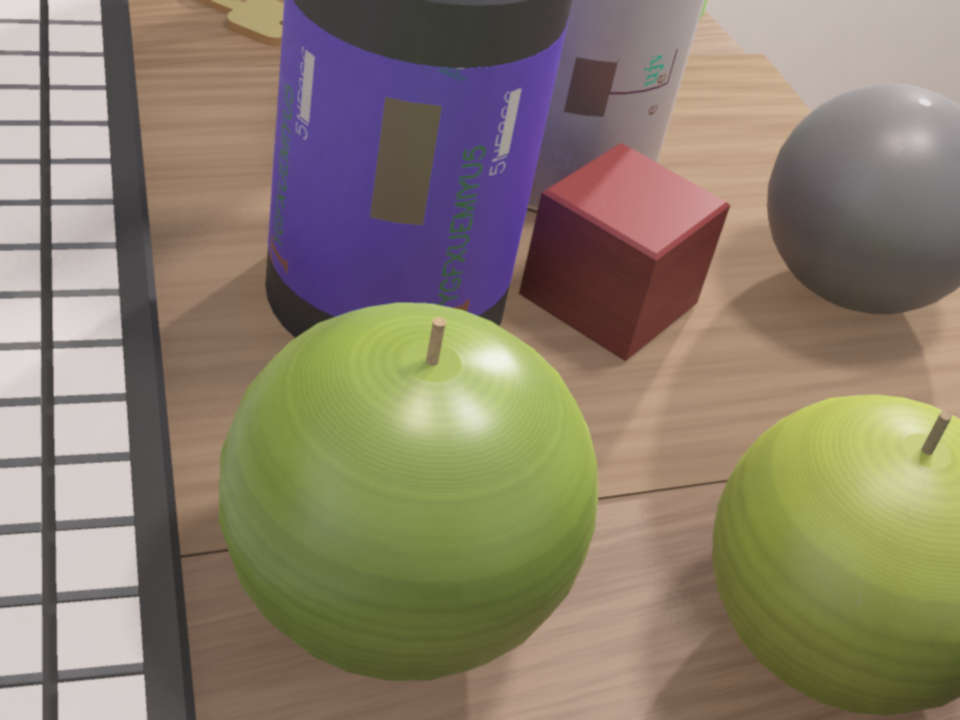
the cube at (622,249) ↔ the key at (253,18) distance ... 19 cm
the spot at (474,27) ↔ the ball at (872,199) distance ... 13 cm
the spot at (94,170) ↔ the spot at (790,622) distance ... 23 cm
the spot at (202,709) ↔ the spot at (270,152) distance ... 20 cm
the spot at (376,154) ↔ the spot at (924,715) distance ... 18 cm
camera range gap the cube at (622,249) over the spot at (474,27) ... 7 cm
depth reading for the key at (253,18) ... 49 cm
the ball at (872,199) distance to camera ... 38 cm
